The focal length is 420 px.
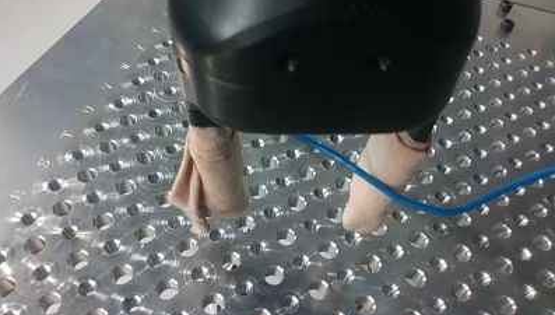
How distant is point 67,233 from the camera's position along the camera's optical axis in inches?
7.16

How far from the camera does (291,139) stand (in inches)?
9.16

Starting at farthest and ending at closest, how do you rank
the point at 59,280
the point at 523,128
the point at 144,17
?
the point at 144,17 → the point at 523,128 → the point at 59,280

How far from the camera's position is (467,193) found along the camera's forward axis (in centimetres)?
22.1

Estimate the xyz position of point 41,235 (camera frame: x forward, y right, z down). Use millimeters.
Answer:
(179, -100, 33)

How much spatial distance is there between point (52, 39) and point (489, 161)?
271 mm

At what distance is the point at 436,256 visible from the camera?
7.67 inches

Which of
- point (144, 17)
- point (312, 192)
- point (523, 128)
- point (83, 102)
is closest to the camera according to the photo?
point (312, 192)

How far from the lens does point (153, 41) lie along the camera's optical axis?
0.274 meters

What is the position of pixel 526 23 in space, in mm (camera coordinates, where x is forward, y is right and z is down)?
(341, 196, -106)

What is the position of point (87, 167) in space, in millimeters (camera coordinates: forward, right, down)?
(206, -92, 5)

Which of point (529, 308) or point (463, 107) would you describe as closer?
point (529, 308)

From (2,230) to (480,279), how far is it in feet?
0.686

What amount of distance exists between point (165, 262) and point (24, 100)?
126 mm

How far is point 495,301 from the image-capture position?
0.602ft

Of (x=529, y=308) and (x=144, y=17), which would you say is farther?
(x=144, y=17)

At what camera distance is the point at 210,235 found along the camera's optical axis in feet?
0.622

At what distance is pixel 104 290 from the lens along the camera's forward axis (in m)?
0.168

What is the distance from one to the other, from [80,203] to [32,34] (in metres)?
0.142

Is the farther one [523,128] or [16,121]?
[523,128]

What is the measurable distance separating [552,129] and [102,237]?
0.262m

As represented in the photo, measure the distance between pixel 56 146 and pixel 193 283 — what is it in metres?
0.102

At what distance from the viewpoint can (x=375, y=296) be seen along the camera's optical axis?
17.9cm
